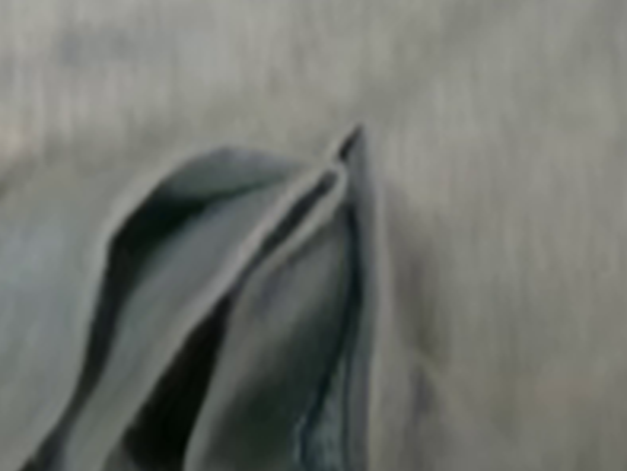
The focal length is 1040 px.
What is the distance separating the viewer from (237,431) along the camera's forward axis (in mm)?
96

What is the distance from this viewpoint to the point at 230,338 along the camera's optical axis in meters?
0.095

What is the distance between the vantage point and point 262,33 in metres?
0.122

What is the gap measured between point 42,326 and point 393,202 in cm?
4.6

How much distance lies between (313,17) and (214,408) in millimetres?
51

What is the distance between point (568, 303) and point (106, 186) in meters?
0.060

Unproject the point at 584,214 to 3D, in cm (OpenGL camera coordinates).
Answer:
(3.5, 0.3, -13.0)

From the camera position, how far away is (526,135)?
130 millimetres

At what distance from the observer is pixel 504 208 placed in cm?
12.7

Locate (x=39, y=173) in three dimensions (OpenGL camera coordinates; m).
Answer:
(-0.028, 0.006, -0.112)

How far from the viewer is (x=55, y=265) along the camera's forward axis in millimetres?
94

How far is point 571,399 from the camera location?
0.410 ft

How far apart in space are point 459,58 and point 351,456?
0.055m

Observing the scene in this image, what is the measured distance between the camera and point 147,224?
9.8 cm

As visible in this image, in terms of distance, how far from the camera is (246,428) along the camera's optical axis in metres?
0.097

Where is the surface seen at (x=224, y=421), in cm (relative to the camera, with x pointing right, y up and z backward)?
(-0.8, -1.7, -9.5)

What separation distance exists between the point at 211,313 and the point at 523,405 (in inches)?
1.87

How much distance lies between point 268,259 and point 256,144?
27 millimetres
